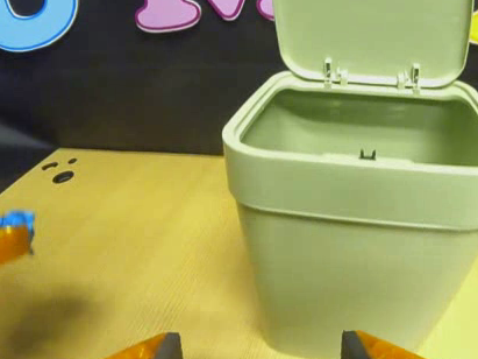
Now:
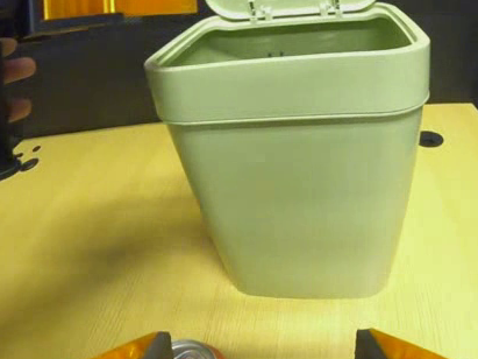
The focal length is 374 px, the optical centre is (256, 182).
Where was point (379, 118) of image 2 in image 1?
[451, 230]
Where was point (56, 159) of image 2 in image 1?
[92, 176]
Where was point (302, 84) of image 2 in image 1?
[386, 192]
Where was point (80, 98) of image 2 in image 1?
[128, 118]
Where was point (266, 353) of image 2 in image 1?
out of view
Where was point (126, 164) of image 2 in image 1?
[167, 195]
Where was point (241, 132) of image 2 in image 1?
[313, 224]
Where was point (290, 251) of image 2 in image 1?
[330, 326]
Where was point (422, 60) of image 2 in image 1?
out of view
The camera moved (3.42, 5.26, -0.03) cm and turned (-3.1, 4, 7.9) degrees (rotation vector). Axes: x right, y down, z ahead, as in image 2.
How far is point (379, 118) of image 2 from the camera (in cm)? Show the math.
Same point in image 1: (451, 230)
Lens distortion: too large to triangulate
Depth by eye ~ 22.6 cm
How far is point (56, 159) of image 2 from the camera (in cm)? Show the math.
Same point in image 1: (92, 176)
Lens distortion: too large to triangulate
Depth by eye ~ 72.9 cm
